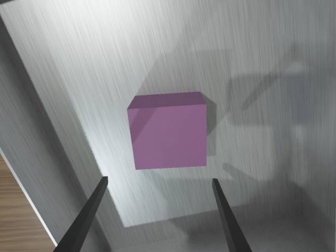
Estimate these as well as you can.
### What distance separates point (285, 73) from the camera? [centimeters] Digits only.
19.7

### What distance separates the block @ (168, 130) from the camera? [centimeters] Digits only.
17.2

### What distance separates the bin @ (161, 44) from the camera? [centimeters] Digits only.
19.0

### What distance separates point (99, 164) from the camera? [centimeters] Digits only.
23.0

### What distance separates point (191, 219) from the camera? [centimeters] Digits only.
25.4

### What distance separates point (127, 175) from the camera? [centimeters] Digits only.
23.5

